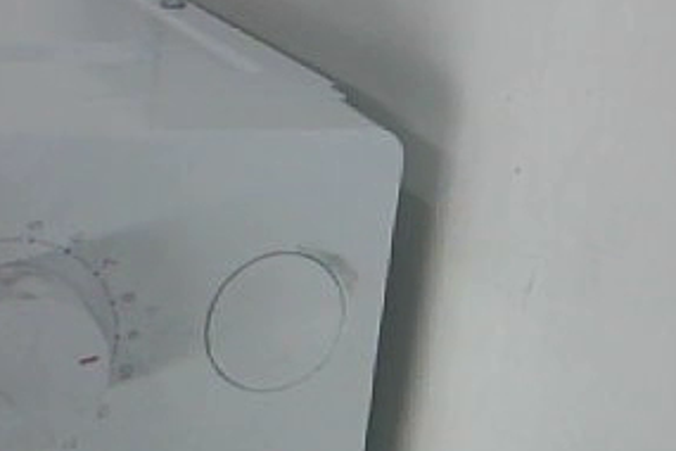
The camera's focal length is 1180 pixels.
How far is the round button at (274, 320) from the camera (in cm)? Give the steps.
True size ≈ 3.5 cm
Endpoints: (241, 387), (306, 257)
Size in pixels = √((306 - 241)² + (387 - 257)²) = 145 px
Depth = focal length × true size / size in pixels = 1180 × 3.5 / 145 = 28.5 cm
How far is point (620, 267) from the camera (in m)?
0.231
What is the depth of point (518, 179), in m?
0.263
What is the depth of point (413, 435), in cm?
31.2
